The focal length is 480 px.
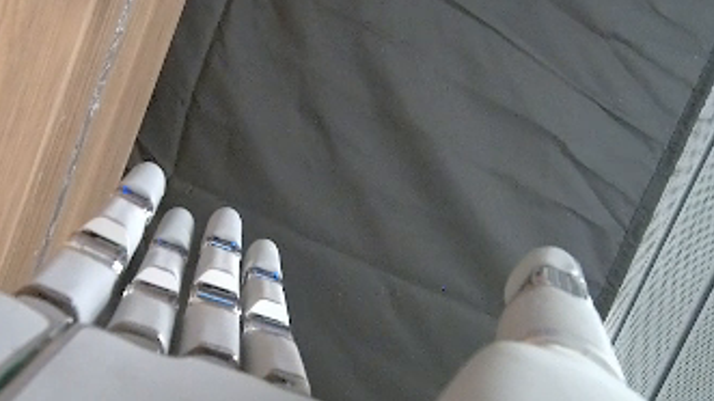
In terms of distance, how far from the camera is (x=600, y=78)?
0.86 m

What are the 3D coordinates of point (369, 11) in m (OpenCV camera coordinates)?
(0.011, -0.247, 0.722)

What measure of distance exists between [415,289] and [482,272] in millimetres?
115

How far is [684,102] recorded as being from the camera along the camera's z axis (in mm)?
920

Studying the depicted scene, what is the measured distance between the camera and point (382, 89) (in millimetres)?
736

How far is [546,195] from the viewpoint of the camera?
33.18 inches

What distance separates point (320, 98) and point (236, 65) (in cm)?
12.7

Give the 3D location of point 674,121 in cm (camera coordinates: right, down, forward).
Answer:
(50.9, -11.4, 91.6)

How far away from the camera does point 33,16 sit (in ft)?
0.72

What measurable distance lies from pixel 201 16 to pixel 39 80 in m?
0.42

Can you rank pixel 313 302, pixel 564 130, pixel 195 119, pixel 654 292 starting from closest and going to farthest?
pixel 195 119, pixel 313 302, pixel 564 130, pixel 654 292

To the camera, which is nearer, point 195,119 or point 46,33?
point 46,33

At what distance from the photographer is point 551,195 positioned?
0.85 metres

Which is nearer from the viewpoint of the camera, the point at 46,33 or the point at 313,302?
the point at 46,33

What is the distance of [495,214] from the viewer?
0.81m

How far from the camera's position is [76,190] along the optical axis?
406mm

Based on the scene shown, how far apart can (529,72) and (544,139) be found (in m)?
0.10

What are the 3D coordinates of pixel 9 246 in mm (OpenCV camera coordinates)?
(-235, 28, 287)

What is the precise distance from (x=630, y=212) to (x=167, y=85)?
774 millimetres

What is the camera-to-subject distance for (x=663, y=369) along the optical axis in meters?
1.55

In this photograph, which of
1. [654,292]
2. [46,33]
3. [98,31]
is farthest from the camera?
[654,292]

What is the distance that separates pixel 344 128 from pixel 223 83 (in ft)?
0.60

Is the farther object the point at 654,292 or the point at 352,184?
the point at 654,292
